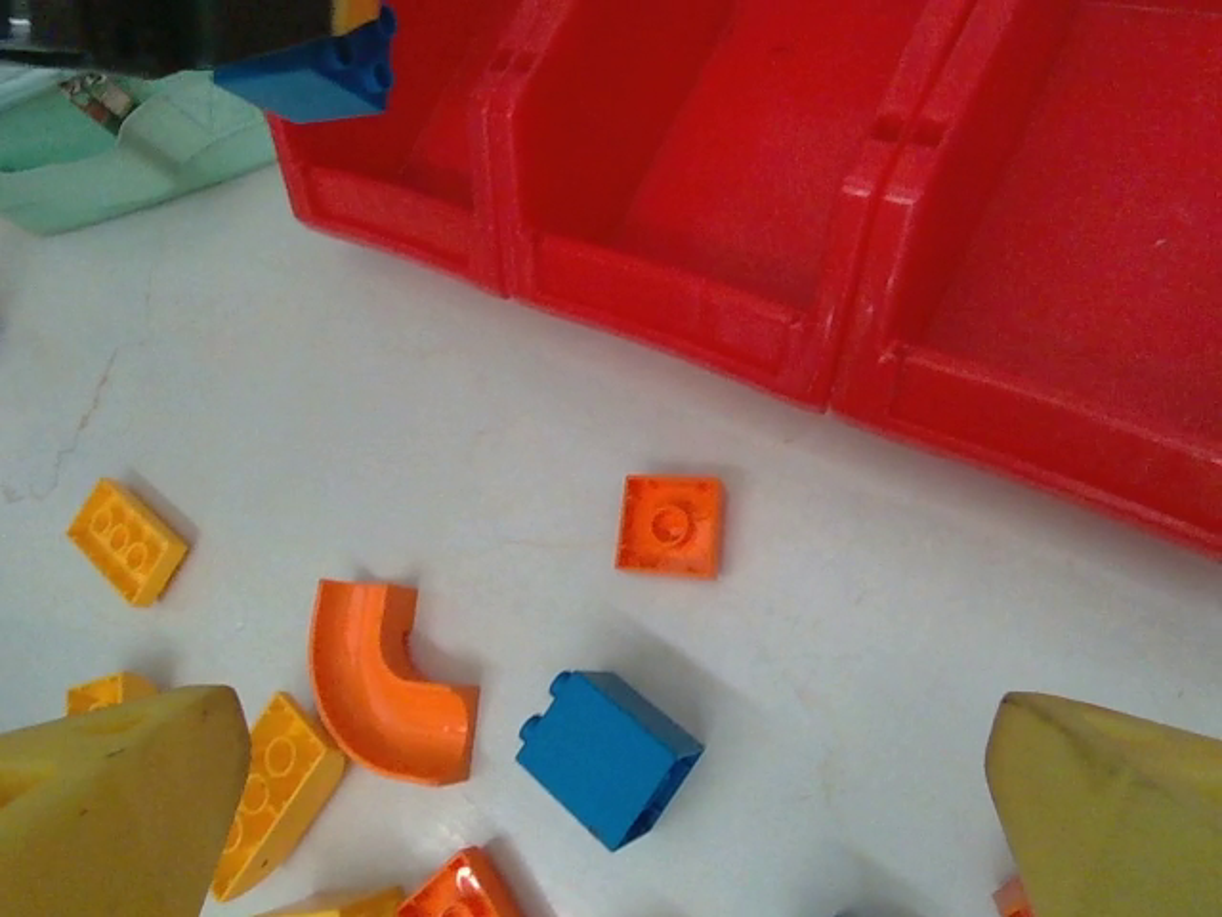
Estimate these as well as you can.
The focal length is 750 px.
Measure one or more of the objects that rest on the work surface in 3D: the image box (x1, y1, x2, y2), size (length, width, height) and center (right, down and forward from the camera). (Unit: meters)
- orange curved toy block: [311, 581, 479, 785]; [0.083, 0.047, 0.018]; [-0.077, 0.079, 0.264] m

